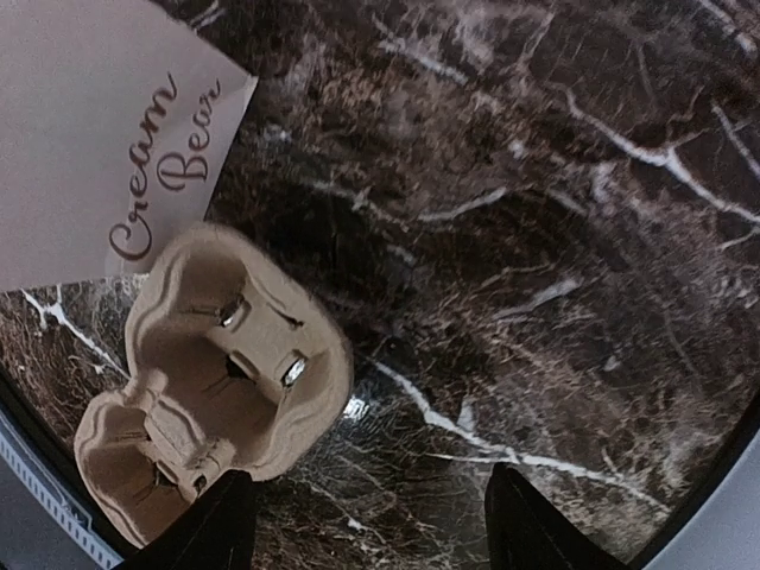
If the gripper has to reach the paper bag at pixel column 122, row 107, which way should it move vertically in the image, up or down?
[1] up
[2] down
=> [1]
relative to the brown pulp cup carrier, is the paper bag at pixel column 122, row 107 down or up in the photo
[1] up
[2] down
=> [1]
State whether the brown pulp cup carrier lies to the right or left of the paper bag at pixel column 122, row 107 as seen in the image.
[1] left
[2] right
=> [2]
